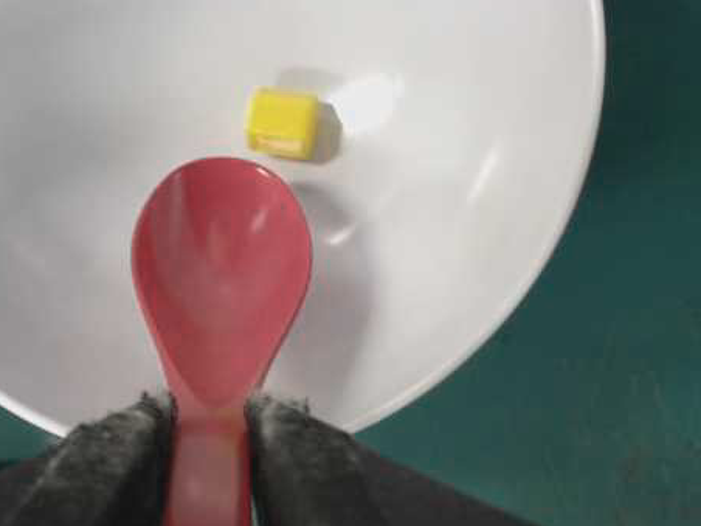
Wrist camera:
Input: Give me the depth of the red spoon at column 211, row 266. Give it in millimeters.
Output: around 183mm
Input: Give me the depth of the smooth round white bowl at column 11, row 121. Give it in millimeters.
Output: around 232mm
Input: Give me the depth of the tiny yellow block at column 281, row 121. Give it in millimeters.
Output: around 230mm
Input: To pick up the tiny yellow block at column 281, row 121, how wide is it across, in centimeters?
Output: around 1.6cm
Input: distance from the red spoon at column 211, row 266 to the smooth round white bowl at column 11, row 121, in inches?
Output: around 3.0in
